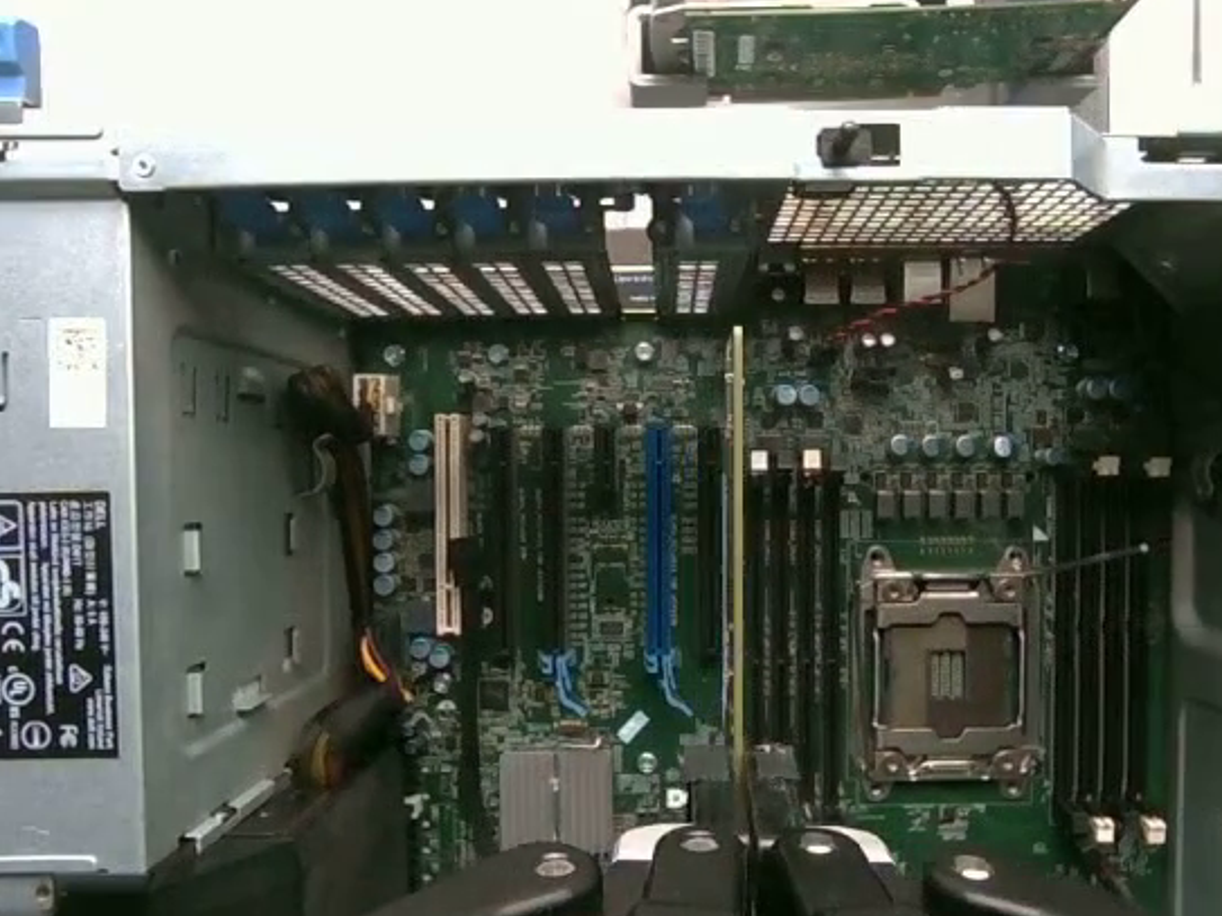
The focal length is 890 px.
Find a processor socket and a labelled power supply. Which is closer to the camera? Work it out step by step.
Processor socket: pixel (944, 674), depth: about 35.5 cm
Labelled power supply: pixel (39, 622), depth: about 21.0 cm
Compare the depths: 21.0 < 35.5
Closer: labelled power supply
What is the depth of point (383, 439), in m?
0.355
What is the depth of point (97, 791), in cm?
21.2
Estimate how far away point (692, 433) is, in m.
0.356
